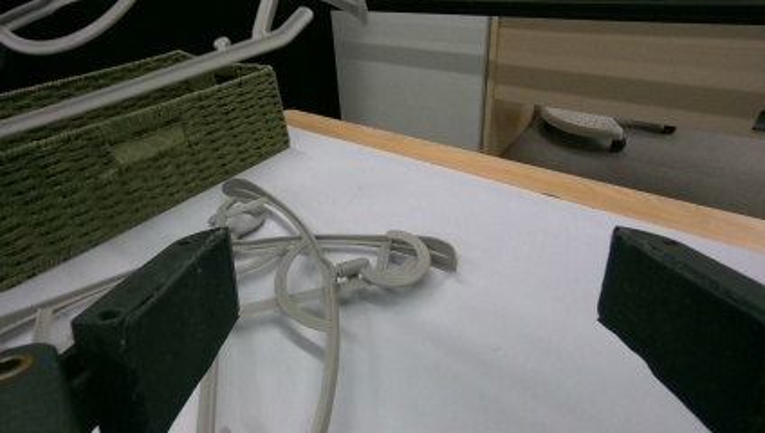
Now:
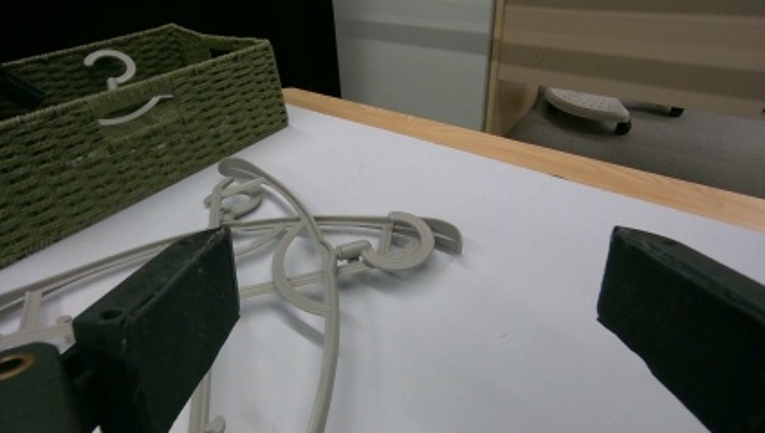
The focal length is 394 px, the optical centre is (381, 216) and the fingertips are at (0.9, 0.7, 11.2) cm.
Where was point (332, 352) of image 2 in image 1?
[333, 365]
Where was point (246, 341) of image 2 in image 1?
[249, 357]
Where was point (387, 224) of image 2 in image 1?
[385, 242]
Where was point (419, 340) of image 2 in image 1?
[416, 353]
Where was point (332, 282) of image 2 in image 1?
[333, 298]
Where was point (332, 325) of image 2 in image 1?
[333, 339]
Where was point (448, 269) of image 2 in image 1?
[444, 286]
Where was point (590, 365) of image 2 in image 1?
[583, 373]
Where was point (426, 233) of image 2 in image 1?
[423, 251]
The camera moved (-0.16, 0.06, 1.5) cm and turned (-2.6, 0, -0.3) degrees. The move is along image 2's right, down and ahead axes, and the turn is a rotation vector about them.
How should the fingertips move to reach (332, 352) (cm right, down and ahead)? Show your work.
Same point in image 1: (333, 365)
Lens distortion: small
With the camera's turn undone = (333, 365) rotated by (2.6, 0, 0.3) degrees = (333, 345)
Parallax in y = 345 - 352 = -7 px, too small to triangulate
Estimated depth: about 25.1 cm
Right of the camera = (x - centre x) * depth / focal length = (332 - 381) * 25.1 / 394 = -3.1 cm
Down from the camera = (y - centre y) * depth / focal length = (352 - 216) * 25.1 / 394 = 8.7 cm
From the fingertips = (right, down, depth) - fingertips = (-3.1, 8.7, 25.1) - (0.9, 0.7, 11.2) = (-4.0, 8.0, 13.9) cm
Between the fingers? no
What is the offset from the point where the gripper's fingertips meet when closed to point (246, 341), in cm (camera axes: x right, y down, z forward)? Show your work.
Same point in image 1: (249, 357)
Lens distortion: small
With the camera's turn undone = (249, 357) rotated by (2.6, 0, 0.3) degrees = (250, 336)
Parallax in y = 336 - 341 = -5 px, too small to triangulate
Estimated depth: about 28.7 cm
Right of the camera = (x - centre x) * depth / focal length = (246 - 381) * 28.7 / 394 = -9.8 cm
Down from the camera = (y - centre y) * depth / focal length = (341 - 216) * 28.7 / 394 = 9.1 cm
From the fingertips = (right, down, depth) - fingertips = (-9.8, 9.1, 28.7) - (0.9, 0.7, 11.2) = (-10.7, 8.4, 17.5) cm
Between the fingers? no
